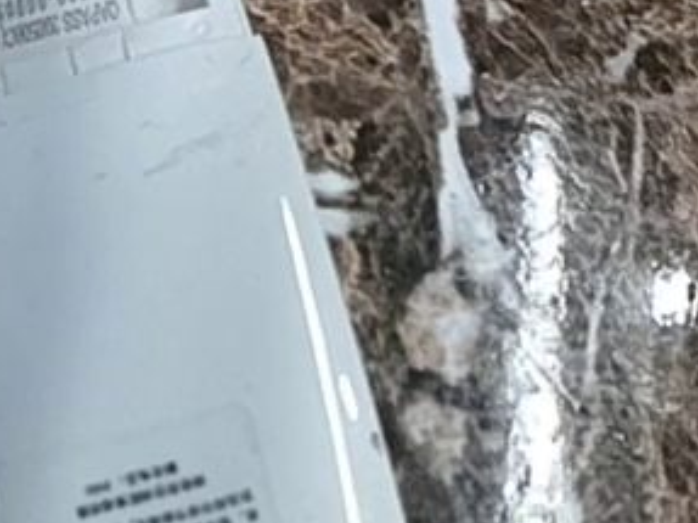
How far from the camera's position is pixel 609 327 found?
11.1cm

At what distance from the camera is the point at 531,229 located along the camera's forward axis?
0.113m

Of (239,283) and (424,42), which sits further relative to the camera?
(424,42)

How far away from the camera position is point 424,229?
0.111m

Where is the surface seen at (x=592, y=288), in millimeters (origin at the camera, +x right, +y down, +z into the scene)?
(34, 3, 112)

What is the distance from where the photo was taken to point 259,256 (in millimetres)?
89

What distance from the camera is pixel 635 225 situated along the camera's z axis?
0.379 feet

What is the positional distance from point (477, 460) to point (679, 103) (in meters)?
0.063

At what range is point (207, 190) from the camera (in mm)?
91

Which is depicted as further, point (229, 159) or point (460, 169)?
point (460, 169)

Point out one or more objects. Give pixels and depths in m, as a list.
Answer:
- dark brown marble table (679, 110): 0.122 m

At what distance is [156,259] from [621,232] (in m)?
0.065

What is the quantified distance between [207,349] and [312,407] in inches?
0.49

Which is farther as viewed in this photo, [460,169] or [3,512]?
[460,169]

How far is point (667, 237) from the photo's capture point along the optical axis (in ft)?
0.380

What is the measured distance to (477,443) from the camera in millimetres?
105

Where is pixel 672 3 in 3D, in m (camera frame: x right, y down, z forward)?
(0.054, -0.042, 0.127)
